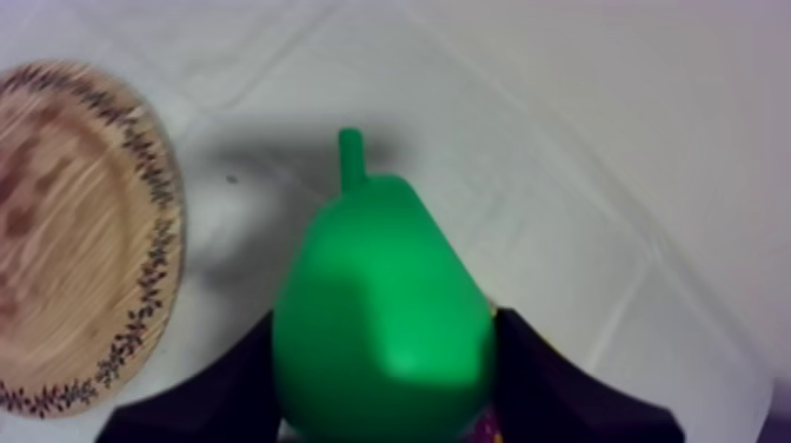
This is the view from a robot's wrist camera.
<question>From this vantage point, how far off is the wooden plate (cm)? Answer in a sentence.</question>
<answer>It's roughly 30.6 centimeters from the lens.</answer>
